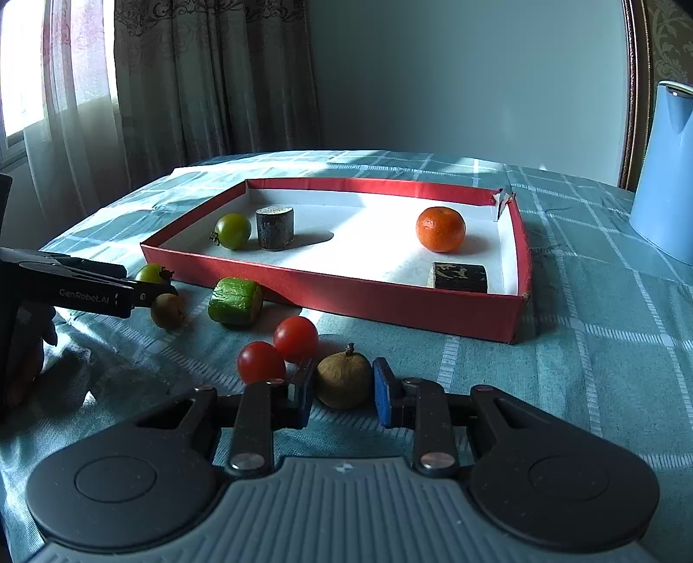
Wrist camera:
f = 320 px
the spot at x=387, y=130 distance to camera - 1138 mm
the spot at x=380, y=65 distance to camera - 1001 mm
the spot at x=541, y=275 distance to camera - 230 mm
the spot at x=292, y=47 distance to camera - 1077 mm
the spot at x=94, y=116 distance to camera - 654 mm
